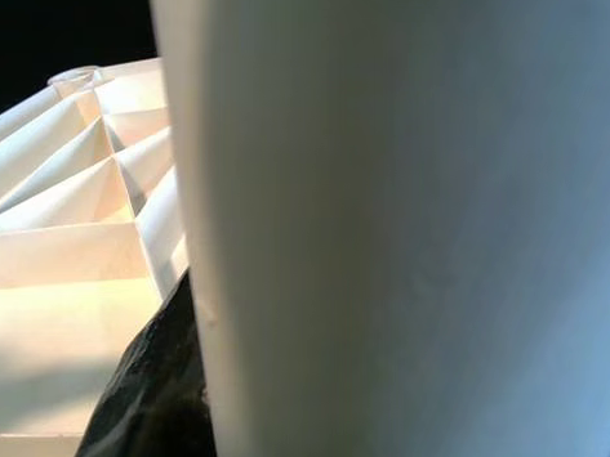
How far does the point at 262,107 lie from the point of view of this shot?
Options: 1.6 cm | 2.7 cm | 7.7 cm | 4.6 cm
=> 4.6 cm
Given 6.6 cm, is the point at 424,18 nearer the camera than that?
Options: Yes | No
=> Yes
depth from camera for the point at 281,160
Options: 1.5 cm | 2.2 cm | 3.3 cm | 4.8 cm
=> 4.8 cm
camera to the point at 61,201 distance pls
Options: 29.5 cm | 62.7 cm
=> 29.5 cm
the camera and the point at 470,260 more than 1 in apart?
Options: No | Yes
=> Yes
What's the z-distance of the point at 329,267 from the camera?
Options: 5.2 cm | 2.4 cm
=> 5.2 cm
